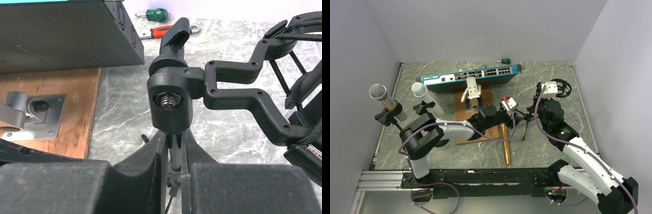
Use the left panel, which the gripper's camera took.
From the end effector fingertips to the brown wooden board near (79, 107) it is thirteen inches.
